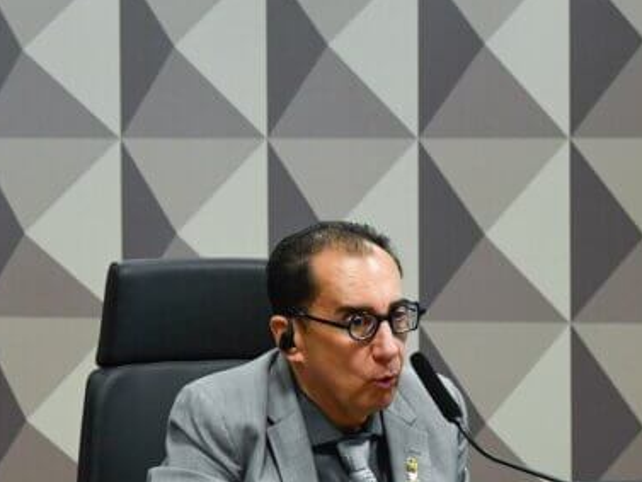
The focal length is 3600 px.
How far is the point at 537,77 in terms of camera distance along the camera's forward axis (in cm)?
843

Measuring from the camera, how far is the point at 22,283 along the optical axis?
323 inches

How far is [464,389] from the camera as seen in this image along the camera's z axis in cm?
846

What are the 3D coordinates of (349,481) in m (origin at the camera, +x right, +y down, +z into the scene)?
(0.04, 0.36, 5.40)

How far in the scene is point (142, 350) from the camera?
6.14 metres

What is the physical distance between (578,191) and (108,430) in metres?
2.67

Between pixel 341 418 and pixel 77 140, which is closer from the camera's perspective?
pixel 341 418

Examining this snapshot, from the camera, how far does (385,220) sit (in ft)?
27.6

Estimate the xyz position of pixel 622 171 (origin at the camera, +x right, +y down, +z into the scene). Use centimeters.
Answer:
(71, -16, 848)

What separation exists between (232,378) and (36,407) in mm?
2853

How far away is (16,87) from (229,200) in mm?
558

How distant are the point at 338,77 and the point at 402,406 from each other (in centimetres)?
279

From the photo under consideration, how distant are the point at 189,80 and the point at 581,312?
3.58 ft

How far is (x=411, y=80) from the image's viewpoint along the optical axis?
8383 millimetres

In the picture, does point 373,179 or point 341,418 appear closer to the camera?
point 341,418

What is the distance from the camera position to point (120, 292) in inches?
241

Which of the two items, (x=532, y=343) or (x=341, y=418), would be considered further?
(x=532, y=343)

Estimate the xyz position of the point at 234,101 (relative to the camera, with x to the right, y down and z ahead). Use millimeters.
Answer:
(-200, -321, 8300)

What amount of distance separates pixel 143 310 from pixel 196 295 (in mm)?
107

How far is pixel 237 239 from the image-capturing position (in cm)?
834

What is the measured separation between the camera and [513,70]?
8.42 metres
